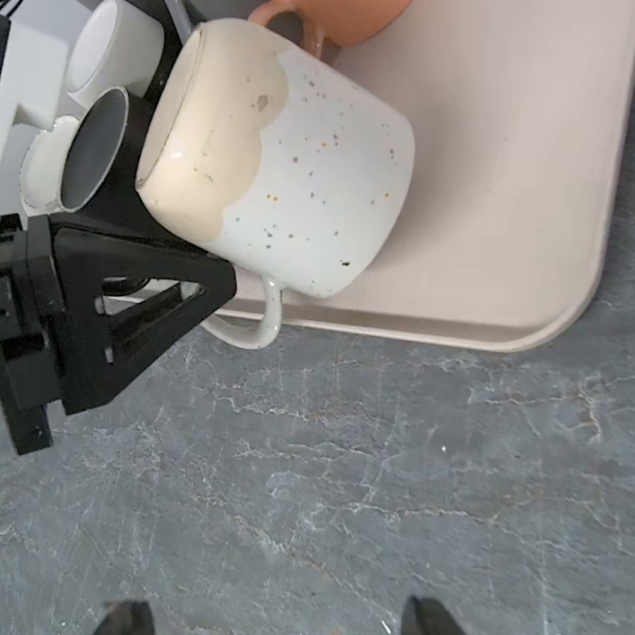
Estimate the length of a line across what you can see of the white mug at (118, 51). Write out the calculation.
Real size ≈ 6.7 cm
Edge pixels: (89, 106), (141, 10)
Size in the image = √((141 - 89)² + (106 - 10)²) = 109 px
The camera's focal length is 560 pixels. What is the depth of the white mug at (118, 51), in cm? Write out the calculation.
Depth = focal length · real size / size in the image = 560 · 6.7 / 109 = 34.4 cm
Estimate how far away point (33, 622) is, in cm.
41.9
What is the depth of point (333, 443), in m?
0.274
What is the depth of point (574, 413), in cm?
20.3
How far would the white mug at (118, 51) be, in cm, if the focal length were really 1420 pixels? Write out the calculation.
Depth = focal length · real size / size in the image = 1420 · 6.7 / 109 = 87.3 cm
